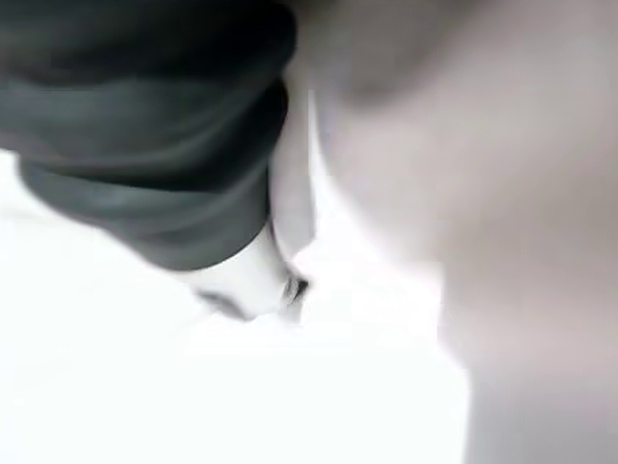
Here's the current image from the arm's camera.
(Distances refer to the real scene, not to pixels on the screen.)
The Euclidean distance from the spot at x=173, y=162 to the spot at x=443, y=48 measures 6 cm.
The spot at x=173, y=162 has a depth from the camera of 8 cm.
From the lens, the spot at x=424, y=54 is about 9 cm away.
